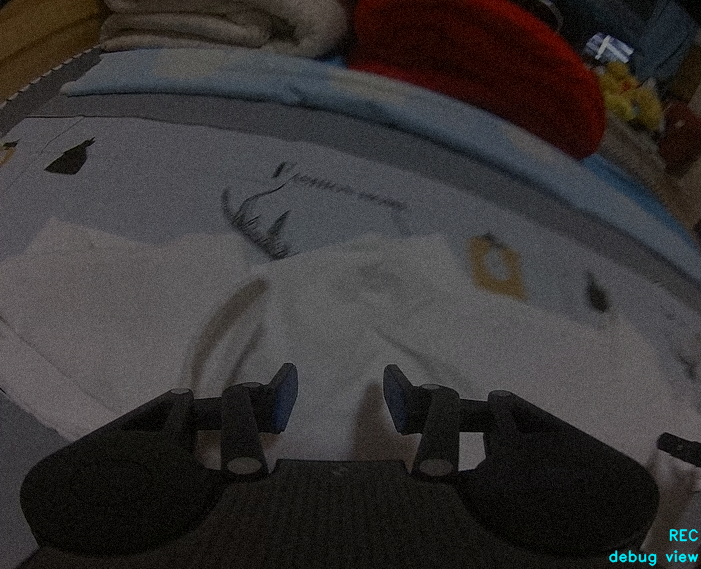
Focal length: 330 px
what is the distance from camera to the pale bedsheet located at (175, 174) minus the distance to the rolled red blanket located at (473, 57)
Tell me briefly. Around -17.2 cm, I think.
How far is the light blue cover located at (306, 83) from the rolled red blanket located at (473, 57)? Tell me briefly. roughly 31.0 cm
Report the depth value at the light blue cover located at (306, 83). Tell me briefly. 37.4 cm or so.
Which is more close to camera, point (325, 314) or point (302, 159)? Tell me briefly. Closer: point (325, 314)
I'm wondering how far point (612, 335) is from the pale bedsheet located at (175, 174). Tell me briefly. Roughly 48.2 cm in a straight line.
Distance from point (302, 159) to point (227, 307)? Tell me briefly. Just about 19.5 cm.
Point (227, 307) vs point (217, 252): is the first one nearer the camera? Yes.
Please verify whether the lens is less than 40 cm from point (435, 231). Yes.
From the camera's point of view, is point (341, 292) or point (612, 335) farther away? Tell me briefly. Point (612, 335) is more distant.
